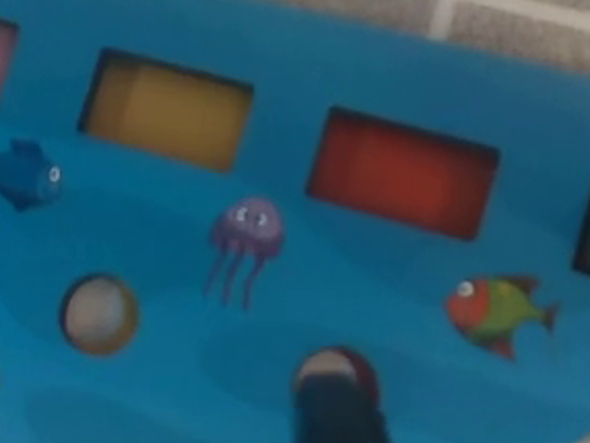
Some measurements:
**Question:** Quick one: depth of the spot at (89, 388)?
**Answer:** about 188 mm

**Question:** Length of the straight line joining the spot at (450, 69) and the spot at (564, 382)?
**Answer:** about 48 mm

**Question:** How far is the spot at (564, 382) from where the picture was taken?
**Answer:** about 182 mm

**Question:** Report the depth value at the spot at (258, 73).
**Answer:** about 193 mm

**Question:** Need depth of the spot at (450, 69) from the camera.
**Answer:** about 190 mm

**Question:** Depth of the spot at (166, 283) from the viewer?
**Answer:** about 189 mm

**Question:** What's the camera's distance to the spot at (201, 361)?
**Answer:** about 187 mm

